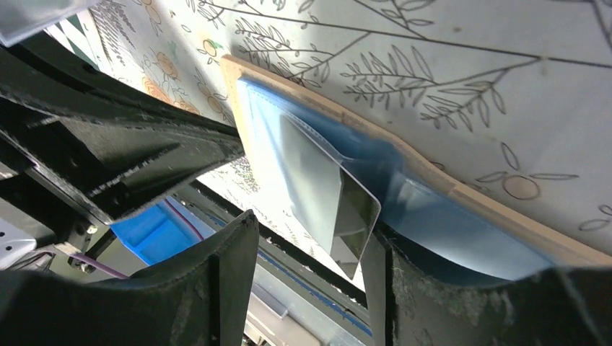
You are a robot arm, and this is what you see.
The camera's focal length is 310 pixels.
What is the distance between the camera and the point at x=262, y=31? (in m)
Roughly 0.111 m.
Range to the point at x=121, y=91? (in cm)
Its depth is about 15.0 cm.
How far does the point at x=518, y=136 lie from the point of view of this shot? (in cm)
That's 7.8 cm.
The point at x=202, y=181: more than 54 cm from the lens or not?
nope
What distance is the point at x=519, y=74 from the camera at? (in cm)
I'd say 6.8 cm.
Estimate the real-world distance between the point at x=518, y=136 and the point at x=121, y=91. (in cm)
Straight line: 16.4 cm.
